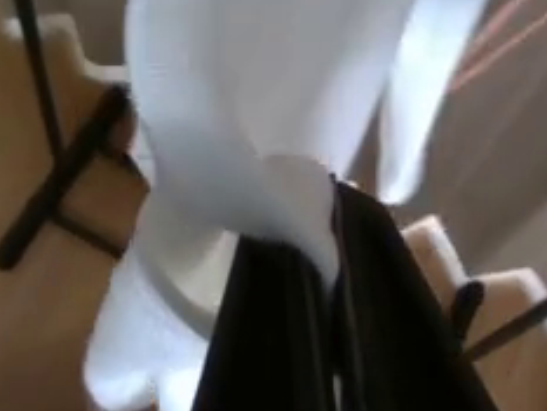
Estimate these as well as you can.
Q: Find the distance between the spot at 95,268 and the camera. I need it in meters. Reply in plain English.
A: Its depth is about 1.4 m.
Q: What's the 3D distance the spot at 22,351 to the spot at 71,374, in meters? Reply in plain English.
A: About 0.1 m, straight-line.
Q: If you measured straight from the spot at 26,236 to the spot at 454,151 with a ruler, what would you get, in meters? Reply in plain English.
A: Around 0.7 m.
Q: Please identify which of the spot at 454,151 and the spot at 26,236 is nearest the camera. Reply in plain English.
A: The spot at 454,151 sits closer.
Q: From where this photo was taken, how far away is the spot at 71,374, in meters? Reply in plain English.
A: Maybe 1.3 m.
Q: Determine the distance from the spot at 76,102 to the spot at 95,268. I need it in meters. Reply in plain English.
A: Estimated: 0.3 m.
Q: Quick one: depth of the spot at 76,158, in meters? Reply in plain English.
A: Its depth is about 1.4 m.
